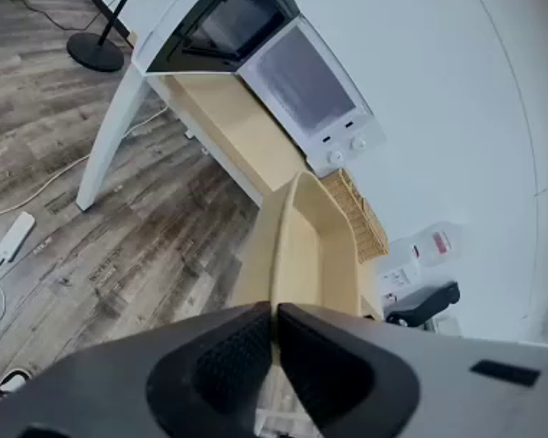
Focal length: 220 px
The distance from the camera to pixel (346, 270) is 8 inches.
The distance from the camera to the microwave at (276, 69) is 22 inches.
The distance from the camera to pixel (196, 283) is 42 inches.
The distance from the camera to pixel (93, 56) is 38 inches.
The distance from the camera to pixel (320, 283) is 8 inches.
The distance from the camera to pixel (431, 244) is 64 inches.
